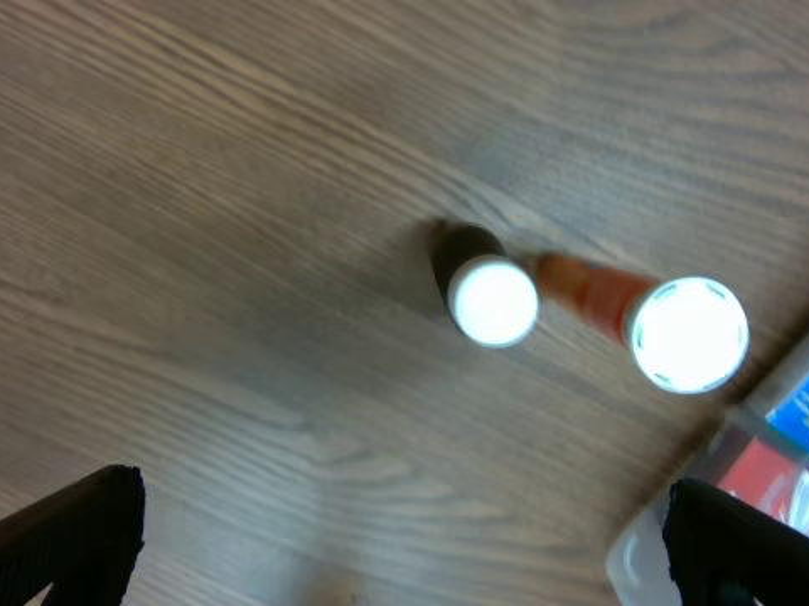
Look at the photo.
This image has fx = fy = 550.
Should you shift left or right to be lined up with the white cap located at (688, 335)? Right
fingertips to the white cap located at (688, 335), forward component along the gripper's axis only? About 0.071 m
